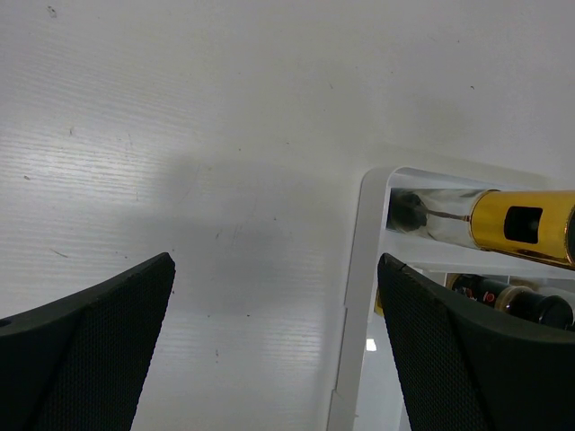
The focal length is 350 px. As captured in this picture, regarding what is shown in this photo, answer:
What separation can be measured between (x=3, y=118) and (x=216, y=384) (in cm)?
25.6

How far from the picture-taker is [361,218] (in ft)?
1.051

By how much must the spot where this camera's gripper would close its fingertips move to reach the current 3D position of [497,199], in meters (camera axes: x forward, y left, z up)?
(0.065, -0.135, 0.028)

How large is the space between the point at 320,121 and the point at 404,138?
0.089 meters

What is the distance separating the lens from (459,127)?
14.06 inches

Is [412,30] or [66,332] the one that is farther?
[412,30]

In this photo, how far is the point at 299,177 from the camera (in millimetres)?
308

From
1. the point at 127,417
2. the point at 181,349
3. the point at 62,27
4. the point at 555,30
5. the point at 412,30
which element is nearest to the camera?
the point at 127,417

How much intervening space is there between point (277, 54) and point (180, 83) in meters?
0.083

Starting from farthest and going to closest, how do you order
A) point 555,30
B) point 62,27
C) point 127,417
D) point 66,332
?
point 555,30 → point 62,27 → point 127,417 → point 66,332

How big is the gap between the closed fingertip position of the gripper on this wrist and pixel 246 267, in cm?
15.5

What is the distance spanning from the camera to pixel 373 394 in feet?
1.147

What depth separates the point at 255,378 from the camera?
31.2 centimetres

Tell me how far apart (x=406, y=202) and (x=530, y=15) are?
0.267m

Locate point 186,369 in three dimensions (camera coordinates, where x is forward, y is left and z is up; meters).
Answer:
(0.292, 0.084, -0.125)

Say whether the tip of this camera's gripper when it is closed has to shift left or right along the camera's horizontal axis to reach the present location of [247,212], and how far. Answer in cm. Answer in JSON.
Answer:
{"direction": "left", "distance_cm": 2.7}

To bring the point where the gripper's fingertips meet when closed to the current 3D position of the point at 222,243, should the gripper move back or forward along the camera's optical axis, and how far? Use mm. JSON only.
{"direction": "forward", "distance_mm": 142}

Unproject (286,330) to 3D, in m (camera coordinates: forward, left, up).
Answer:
(0.317, 0.001, -0.101)

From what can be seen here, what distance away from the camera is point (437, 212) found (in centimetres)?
26.0

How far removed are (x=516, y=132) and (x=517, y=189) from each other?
0.062 metres

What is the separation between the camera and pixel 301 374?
326 mm

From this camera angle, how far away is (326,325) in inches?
12.98

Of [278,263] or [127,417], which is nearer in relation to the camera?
[127,417]

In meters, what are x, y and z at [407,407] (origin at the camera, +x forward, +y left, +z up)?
(0.111, -0.038, -0.060)

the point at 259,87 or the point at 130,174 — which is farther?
the point at 259,87

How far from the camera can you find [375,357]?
34.6cm
